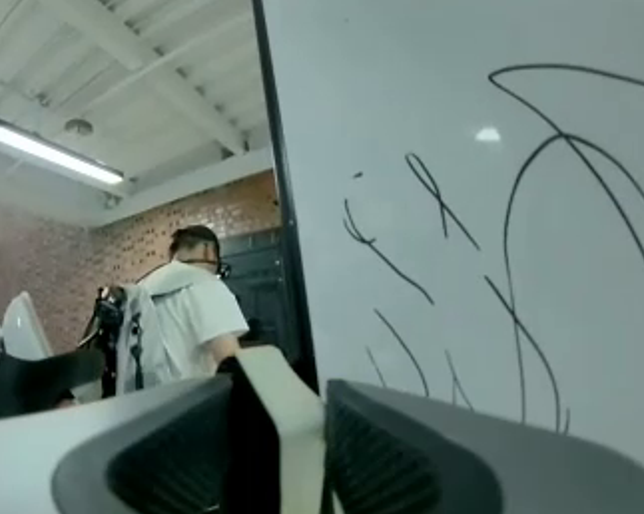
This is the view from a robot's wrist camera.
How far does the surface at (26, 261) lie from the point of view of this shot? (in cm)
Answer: Approximately 349.4 cm.
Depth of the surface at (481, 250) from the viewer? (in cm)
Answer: The surface at (481, 250) sits about 13.6 cm away.
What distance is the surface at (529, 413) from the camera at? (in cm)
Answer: 11.7 cm, roughly.
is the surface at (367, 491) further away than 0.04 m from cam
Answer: Yes.
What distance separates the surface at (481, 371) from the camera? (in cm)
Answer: Somewhere near 13.5 cm.
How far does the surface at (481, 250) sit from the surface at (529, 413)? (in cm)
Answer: Approximately 7.7 cm.
